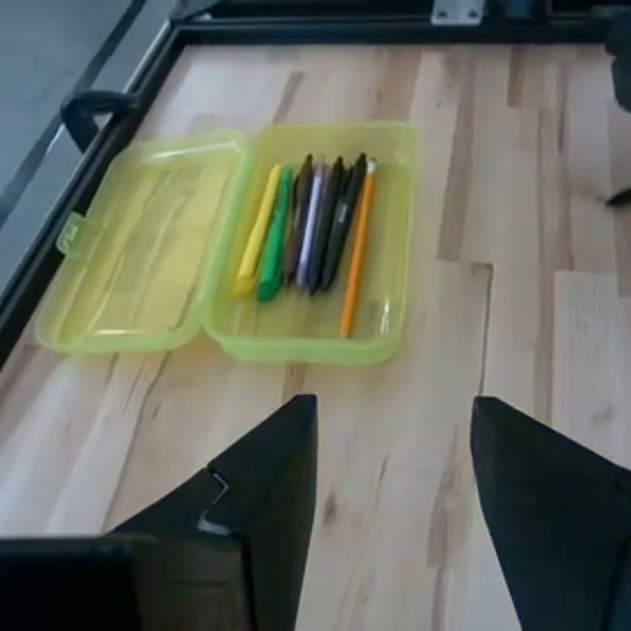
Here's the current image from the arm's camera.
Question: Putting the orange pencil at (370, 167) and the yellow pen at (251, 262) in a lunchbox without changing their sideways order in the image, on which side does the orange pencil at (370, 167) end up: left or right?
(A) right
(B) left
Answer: (A)

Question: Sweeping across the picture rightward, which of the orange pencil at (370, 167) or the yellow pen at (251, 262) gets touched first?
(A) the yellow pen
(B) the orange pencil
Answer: (A)

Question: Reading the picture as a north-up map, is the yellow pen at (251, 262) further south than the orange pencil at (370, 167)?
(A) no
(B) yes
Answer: (B)

